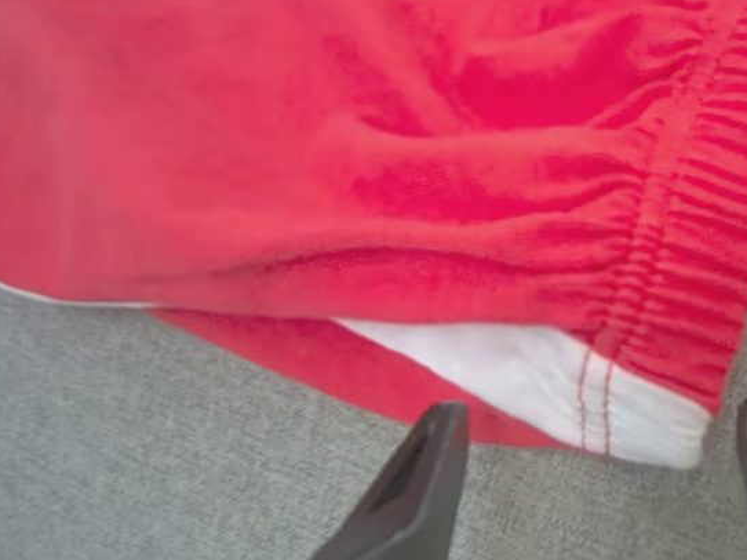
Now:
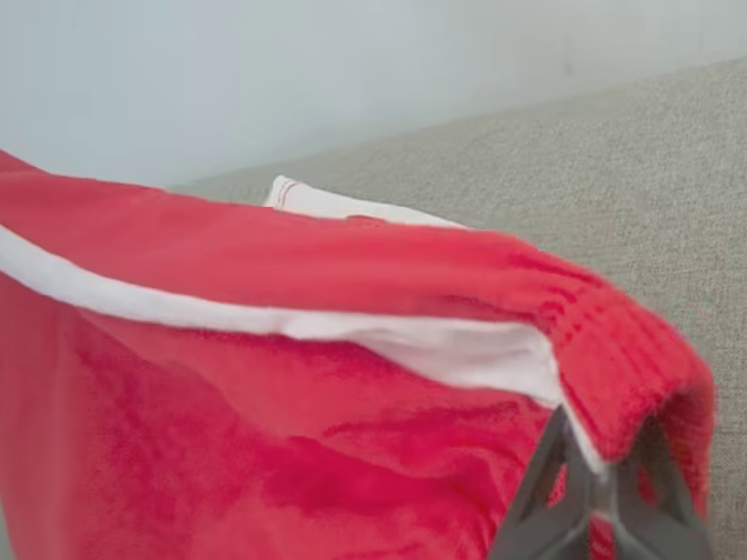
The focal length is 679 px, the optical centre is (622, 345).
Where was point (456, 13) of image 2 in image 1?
out of view
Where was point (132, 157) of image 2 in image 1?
out of view
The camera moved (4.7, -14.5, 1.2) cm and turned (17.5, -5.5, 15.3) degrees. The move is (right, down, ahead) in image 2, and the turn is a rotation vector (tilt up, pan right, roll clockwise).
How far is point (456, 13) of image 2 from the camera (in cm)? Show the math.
In image 1: out of view, so can't triangulate
Depth ≈ 46.6 cm
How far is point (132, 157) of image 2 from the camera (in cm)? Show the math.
In image 1: out of view, so can't triangulate
Depth ≈ 63.2 cm
